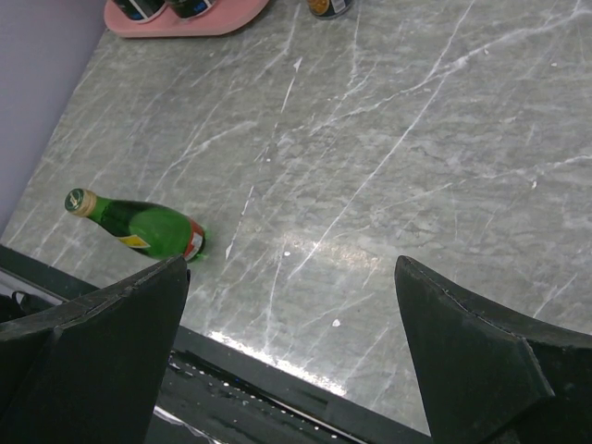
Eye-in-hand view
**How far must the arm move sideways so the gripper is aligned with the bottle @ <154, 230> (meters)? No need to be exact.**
Left: 0.17 m

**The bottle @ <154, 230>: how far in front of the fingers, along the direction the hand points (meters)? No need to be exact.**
Approx. 0.18 m

